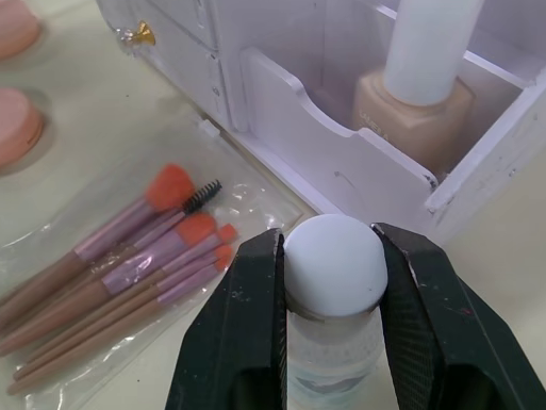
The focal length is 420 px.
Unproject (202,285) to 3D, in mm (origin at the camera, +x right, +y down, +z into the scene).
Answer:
(-31, 36, 187)

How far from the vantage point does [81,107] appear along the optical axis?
0.256 metres

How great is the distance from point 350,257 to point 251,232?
118 mm

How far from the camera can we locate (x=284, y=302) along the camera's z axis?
82mm

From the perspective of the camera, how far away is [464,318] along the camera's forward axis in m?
0.063

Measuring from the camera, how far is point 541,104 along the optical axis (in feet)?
0.460

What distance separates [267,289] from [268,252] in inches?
0.45

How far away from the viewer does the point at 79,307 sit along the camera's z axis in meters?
0.180

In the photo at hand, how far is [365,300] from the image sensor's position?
8.0 centimetres

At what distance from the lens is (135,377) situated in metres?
0.167

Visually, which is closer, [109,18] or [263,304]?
[263,304]

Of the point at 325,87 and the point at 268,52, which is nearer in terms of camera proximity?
the point at 268,52

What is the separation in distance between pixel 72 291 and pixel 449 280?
0.166 meters

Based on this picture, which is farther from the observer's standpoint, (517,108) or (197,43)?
(197,43)

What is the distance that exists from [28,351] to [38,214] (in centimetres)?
6.9

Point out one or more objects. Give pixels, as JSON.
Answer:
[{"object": "clear teal-labelled bottle", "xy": [329, 360]}]

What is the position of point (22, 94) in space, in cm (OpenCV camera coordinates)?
(-15.0, -6.7, 25.6)

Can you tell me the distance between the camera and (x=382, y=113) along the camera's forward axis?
0.499 feet
